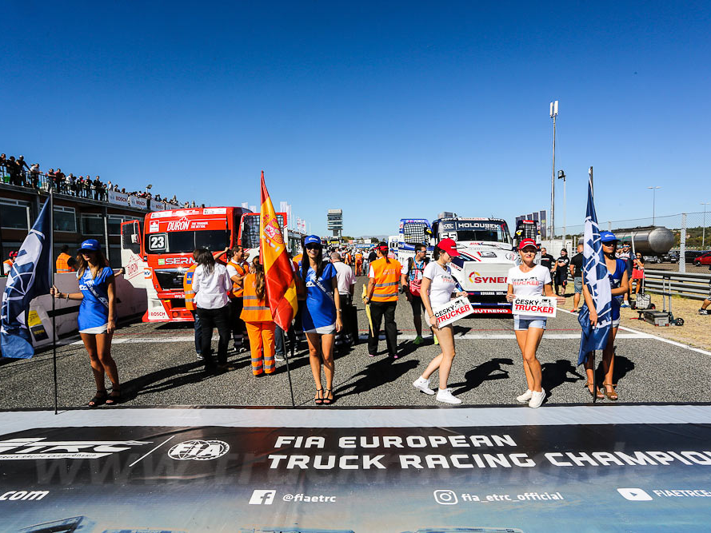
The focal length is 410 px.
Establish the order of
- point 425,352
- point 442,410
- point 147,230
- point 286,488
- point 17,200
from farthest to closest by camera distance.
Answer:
1. point 17,200
2. point 147,230
3. point 425,352
4. point 442,410
5. point 286,488

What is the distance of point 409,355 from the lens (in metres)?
6.92

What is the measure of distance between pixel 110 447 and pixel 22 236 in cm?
2343

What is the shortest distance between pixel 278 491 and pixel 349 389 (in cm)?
259

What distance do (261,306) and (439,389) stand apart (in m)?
2.58

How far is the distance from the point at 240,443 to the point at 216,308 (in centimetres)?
301

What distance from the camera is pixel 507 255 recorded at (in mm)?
10566

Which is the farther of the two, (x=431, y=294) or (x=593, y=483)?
(x=431, y=294)

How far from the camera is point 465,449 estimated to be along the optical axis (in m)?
3.11

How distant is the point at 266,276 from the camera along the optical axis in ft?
14.6

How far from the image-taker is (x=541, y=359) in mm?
6395

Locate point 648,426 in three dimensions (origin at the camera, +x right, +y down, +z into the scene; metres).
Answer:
(2.48, 1.36, 3.55)

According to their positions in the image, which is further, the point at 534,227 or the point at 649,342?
the point at 534,227

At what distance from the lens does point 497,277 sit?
9.81 metres

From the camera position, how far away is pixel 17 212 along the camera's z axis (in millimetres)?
19791

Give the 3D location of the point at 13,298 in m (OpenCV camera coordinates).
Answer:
(-3.47, 0.33, 4.12)

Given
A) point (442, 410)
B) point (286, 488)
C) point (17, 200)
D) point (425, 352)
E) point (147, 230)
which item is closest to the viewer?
point (286, 488)

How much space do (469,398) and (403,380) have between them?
3.28 ft

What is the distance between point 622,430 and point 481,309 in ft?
20.8

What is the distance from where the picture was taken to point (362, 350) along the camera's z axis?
290 inches

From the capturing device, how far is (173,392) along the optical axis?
16.6ft

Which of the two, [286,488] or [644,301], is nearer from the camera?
[286,488]

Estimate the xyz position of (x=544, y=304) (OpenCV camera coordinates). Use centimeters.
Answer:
(195, 39, 431)
